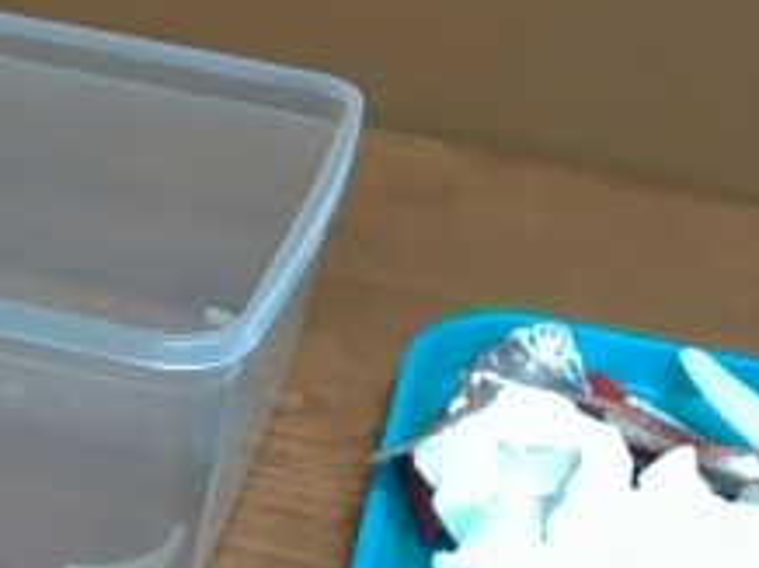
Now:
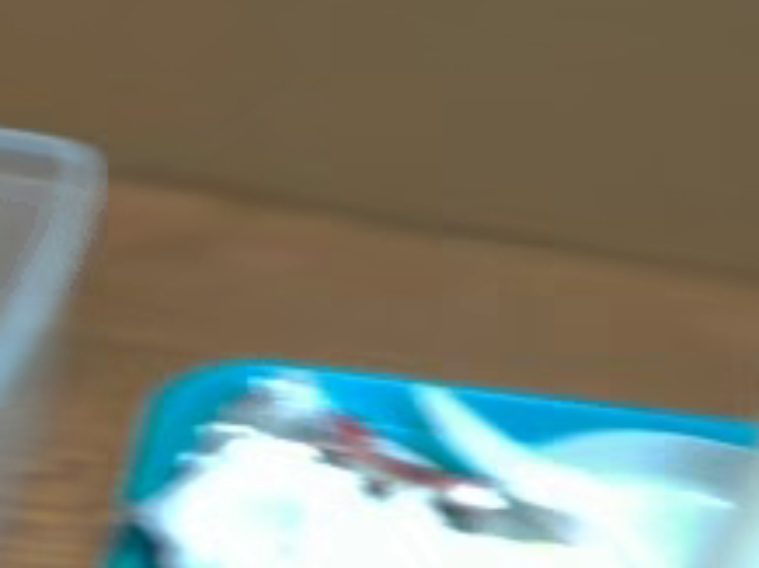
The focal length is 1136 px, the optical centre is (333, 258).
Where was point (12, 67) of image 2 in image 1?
[269, 10]
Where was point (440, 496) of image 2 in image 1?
[701, 461]
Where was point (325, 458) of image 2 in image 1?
[591, 413]
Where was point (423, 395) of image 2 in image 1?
[689, 359]
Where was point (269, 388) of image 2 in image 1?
[532, 340]
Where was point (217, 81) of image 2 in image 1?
[472, 29]
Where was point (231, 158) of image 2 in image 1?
[481, 108]
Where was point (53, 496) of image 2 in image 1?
[306, 429]
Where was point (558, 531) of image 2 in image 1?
out of view
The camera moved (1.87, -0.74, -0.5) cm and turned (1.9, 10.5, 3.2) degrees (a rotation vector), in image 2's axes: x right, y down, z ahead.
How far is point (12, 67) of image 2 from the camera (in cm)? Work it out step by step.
Match in image 1: (269, 10)
Lens distortion: small
Corrected for the turn = (269, 10) rotated by (-1.9, -10.5, -3.2) degrees = (44, 53)
Disparity in x = 44 - 12 = 32 px
Pixels from centre = 44 - 333 = -289 px
Depth = (focal length * move right - pixels from centre * move ahead) / disparity = (1136 * 1.87 - (-289) * (-0.5)) / 32 = (2124.32 - 144.5) / 32 = 1979.82 / 32 = 61.9 cm
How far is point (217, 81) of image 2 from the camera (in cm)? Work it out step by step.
Match in image 1: (472, 29)
Lens distortion: small
Corrected for the turn = (472, 29) rotated by (-1.9, -10.5, -3.2) degrees = (251, 67)
Disparity in x = 251 - 217 = 34 px
Pixels from centre = 251 - 333 = -82 px
Depth = (focal length * move right - pixels from centre * move ahead) / disparity = (1136 * 1.87 - (-82) * (-0.5)) / 34 = (2124.32 - 41) / 34 = 2083.32 / 34 = 61.3 cm
